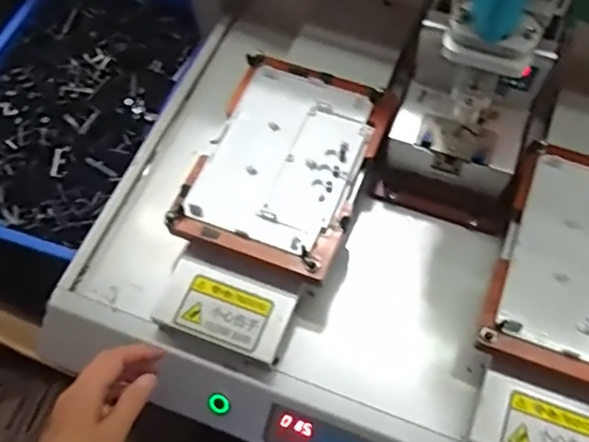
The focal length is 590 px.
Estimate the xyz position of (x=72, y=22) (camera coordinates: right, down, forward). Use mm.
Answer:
(-319, -286, 870)

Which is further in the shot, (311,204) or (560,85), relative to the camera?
(560,85)

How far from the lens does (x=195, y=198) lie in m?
0.563

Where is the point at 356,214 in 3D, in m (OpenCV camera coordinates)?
(0.065, -0.007, 0.622)

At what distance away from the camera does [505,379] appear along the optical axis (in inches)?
19.96

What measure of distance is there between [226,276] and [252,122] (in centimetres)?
15.7

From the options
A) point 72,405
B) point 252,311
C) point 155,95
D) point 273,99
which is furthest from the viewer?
point 155,95

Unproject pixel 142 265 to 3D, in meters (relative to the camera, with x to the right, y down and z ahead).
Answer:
(-0.154, 0.045, 0.606)

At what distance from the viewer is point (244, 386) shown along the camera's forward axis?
555 mm

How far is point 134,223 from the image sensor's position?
631 millimetres

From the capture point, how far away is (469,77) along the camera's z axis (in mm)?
472

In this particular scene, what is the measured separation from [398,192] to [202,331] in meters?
0.245

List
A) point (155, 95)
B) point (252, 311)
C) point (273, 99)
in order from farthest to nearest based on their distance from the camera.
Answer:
point (155, 95)
point (273, 99)
point (252, 311)

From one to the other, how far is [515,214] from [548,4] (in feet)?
0.663

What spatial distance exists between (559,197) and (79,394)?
45.5cm

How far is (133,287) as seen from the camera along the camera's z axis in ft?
1.956

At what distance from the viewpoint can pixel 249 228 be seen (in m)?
0.547

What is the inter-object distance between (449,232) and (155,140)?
0.341m

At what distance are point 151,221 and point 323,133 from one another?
0.669ft

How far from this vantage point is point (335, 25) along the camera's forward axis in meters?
0.729

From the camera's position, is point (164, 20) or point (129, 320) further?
point (164, 20)

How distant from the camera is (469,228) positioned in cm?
60.0

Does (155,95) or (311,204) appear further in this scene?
(155,95)
